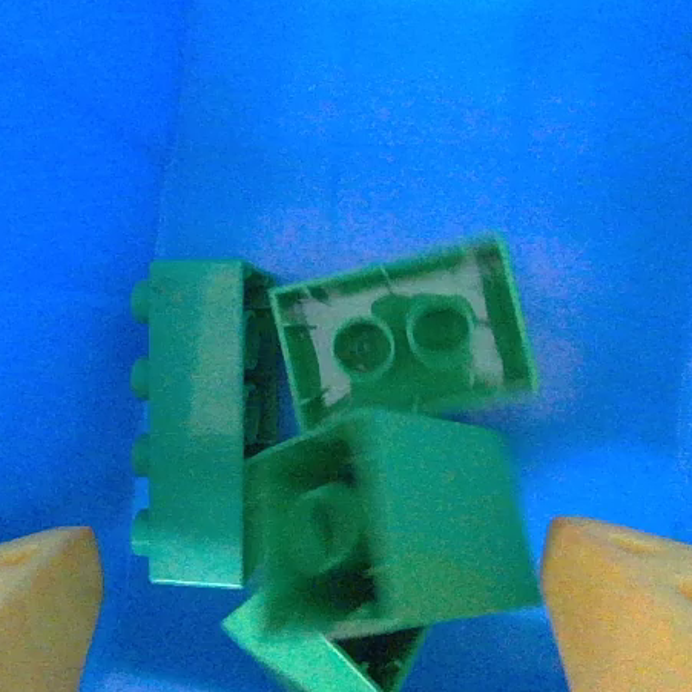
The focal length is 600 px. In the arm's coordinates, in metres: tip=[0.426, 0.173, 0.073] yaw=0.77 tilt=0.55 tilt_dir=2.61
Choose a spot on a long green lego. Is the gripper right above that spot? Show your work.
Long green lego: at (307, 662)
Going straight down, the gripper lands at: (354, 490)
Gap right in the picture ≈ -0.007 m
Gap up in the picture ≈ -0.027 m
Picture right, in the arm's axes = (cos(yaw), sin(yaw)) = (cos(0.77), sin(0.77)) = (0.718, 0.696)
Picture up, in the arm's axes = (-sin(yaw), cos(yaw)) = (-0.696, 0.718)
Move = gap right × picture right + gap up × picture up = -0.007 × (0.718, 0.696) + (-0.027) × (-0.696, 0.718) = (0.014, -0.024) m
Goal = tip + move = (0.426, 0.173) + (0.014, -0.024) = (0.440, 0.149) m
Distance to move = √(0.014² + (-0.024)²) = 0.028 m
Lined up (within 0.02 m)? 0.028 ≥ 0.02, so no
